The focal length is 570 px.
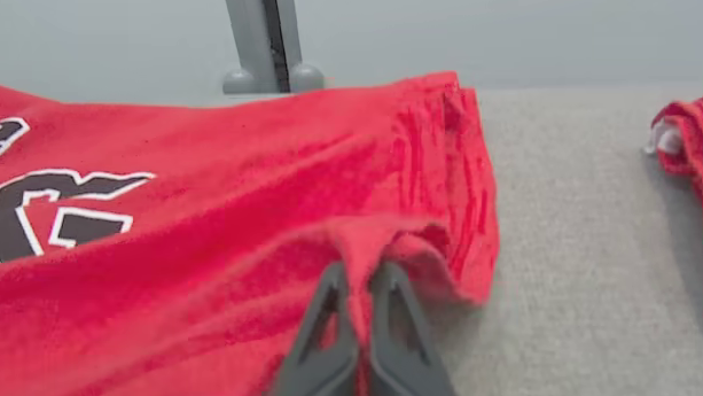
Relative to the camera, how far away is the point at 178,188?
0.235 m

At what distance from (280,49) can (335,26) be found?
7.3 centimetres

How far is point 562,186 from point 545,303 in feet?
0.246

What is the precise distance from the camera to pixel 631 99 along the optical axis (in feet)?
1.079

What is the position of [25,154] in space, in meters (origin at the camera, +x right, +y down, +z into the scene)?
(-0.153, -0.020, 0.272)

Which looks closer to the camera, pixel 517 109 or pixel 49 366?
pixel 49 366

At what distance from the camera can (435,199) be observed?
0.750 feet

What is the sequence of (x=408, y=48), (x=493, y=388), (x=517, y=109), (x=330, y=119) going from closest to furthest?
(x=493, y=388)
(x=330, y=119)
(x=517, y=109)
(x=408, y=48)

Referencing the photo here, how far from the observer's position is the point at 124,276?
19.9 cm

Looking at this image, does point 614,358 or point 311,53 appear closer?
point 614,358

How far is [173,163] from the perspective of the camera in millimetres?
256

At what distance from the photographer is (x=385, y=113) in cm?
26.9

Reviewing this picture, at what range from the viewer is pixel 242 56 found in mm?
656

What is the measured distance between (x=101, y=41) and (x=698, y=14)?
64.0 centimetres

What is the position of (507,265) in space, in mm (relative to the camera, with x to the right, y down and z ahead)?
(60, 26, 216)

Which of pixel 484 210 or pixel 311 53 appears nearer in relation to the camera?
pixel 484 210

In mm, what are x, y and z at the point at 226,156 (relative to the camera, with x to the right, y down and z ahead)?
(-54, -18, 251)

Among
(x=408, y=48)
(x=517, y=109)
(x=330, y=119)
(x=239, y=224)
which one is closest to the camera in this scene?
(x=239, y=224)

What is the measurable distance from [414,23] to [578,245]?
0.453 metres

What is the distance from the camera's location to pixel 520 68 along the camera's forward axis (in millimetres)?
642

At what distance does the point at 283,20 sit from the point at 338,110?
0.392 metres

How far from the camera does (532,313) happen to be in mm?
196

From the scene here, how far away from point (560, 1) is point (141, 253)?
53.8 cm
